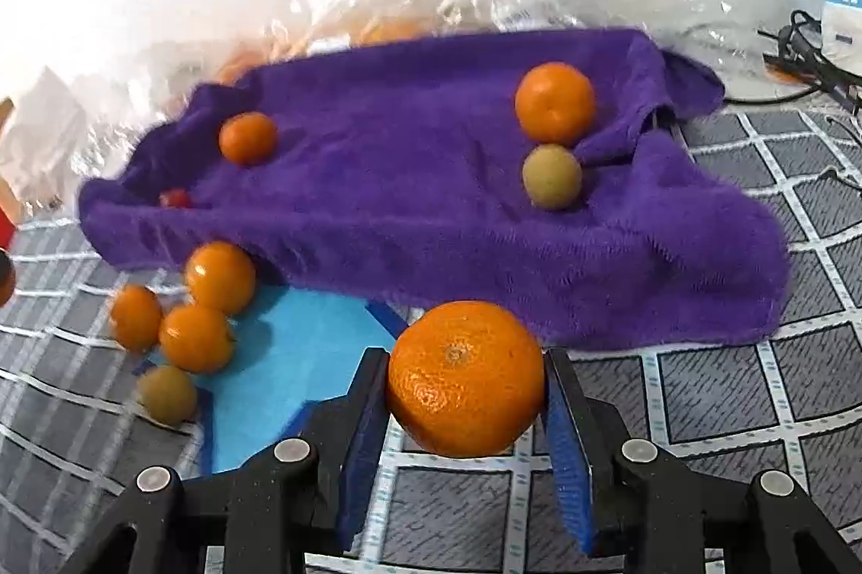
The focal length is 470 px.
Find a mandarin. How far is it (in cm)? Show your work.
Pixel: (466, 377)
Edges: (387, 379), (544, 379)
Size in the image = 544 - 387 = 157 px
Real size ≈ 3.6 cm
Depth = focal length * real size / size in the image = 470 * 3.6 / 157 = 10.8 cm
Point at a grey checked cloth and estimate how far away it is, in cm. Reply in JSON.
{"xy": [800, 372], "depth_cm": 12.5}
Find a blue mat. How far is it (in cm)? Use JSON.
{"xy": [289, 357], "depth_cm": 18.0}
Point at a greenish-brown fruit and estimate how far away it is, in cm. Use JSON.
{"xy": [168, 395], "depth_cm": 15.5}
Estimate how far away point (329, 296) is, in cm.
20.0
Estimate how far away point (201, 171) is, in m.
0.31
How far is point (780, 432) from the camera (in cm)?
11.3
